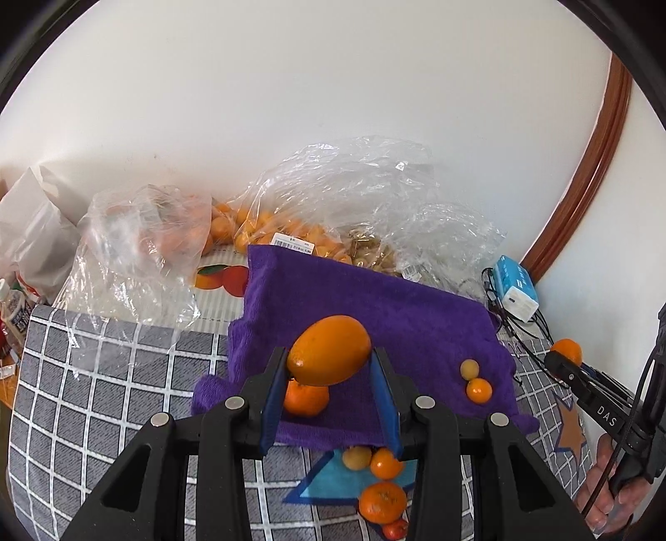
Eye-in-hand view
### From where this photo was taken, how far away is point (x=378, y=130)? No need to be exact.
33 cm.

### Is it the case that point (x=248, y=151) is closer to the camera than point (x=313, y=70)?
No.

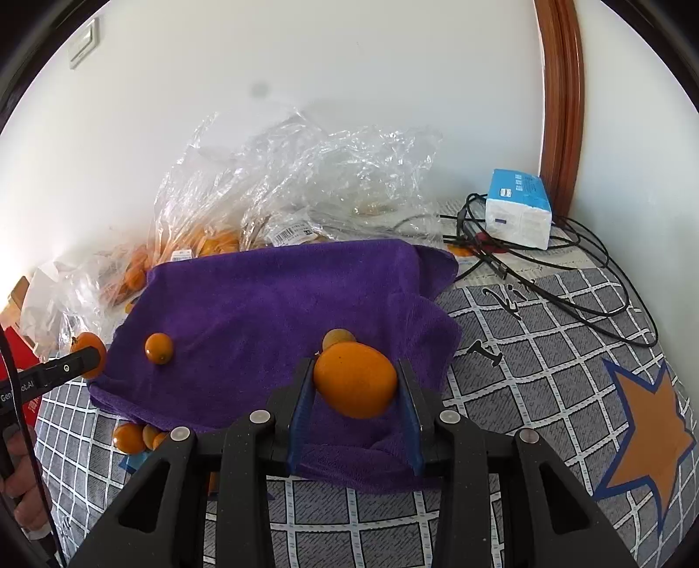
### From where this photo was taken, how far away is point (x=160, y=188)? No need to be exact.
30 cm.

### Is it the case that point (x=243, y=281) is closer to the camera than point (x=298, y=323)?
No.

